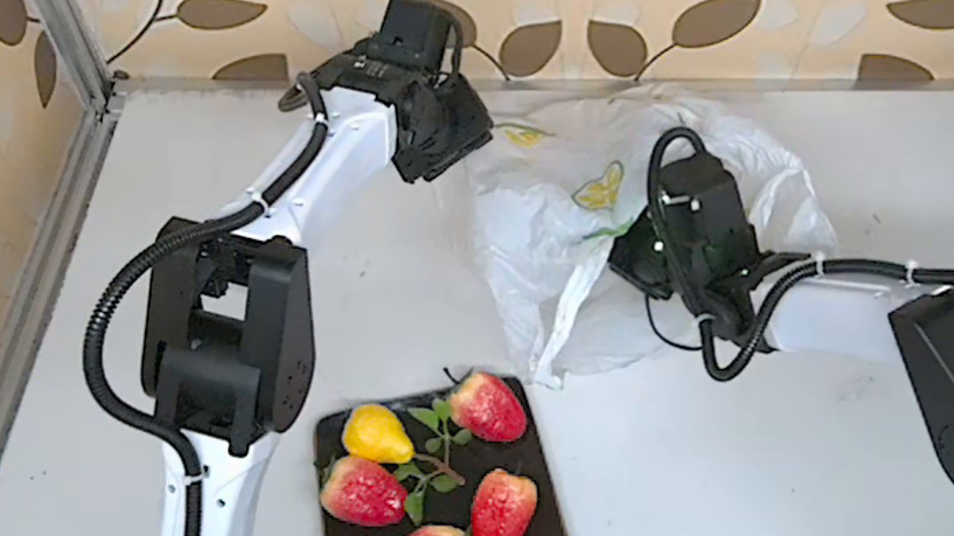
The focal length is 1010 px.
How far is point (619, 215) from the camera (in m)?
0.883
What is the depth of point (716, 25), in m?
1.200
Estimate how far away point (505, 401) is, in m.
0.917
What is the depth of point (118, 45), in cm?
123.5
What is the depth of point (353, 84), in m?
0.765
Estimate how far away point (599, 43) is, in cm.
122.6
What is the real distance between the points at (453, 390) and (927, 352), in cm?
47.6
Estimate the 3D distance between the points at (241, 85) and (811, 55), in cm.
70.2
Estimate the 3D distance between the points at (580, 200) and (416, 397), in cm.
24.6
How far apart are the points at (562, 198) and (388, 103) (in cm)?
22.6
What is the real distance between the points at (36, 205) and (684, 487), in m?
0.804
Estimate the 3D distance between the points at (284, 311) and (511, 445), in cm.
38.9
